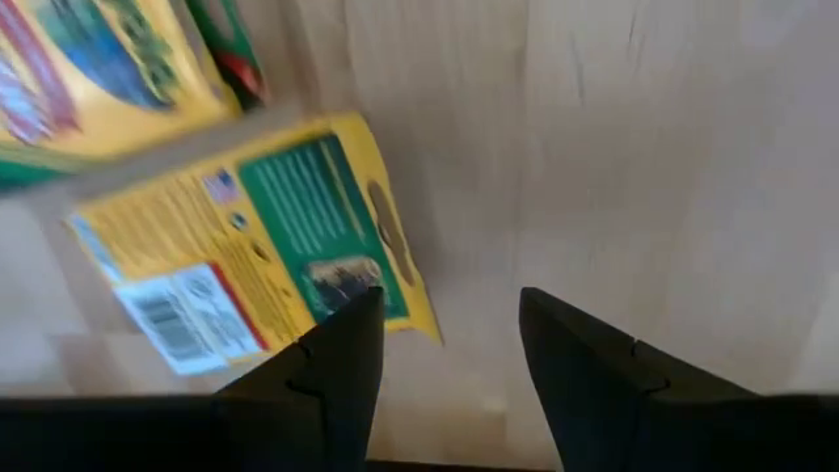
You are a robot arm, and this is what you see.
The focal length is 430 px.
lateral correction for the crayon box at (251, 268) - left: 6 centimetres
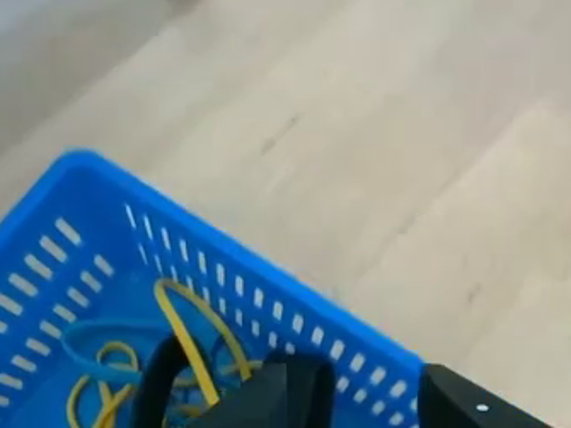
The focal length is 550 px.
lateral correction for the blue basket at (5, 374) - left: 11 centimetres
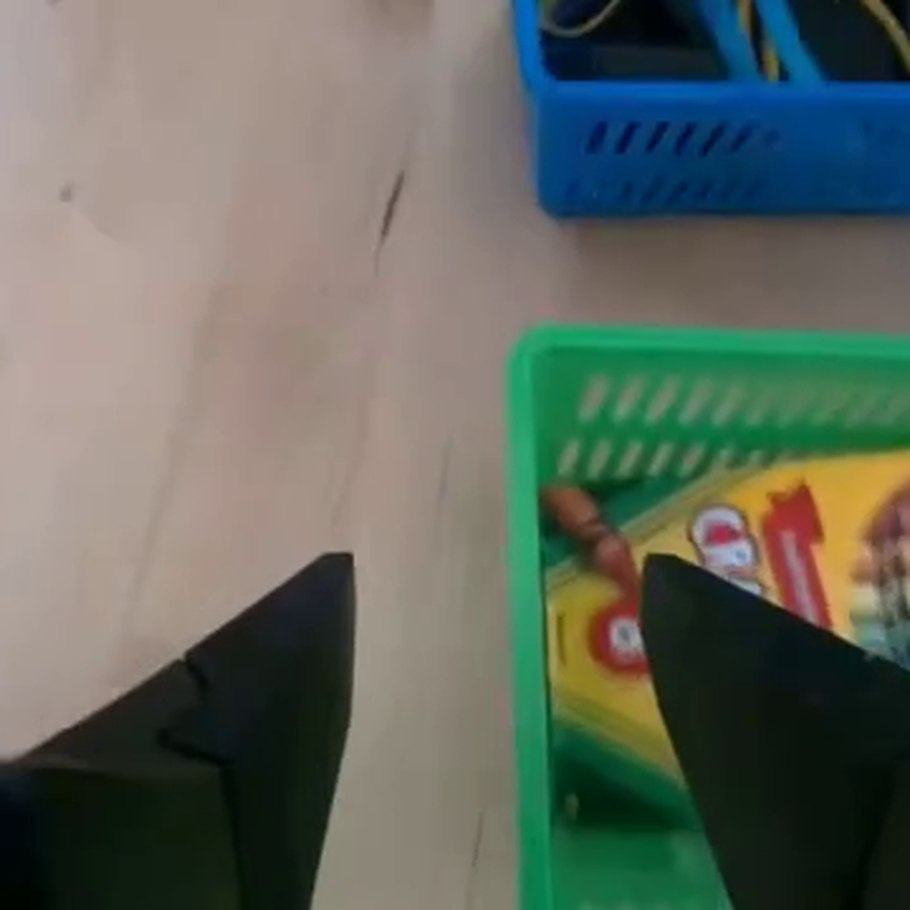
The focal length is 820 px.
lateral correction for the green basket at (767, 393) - right: 5 centimetres
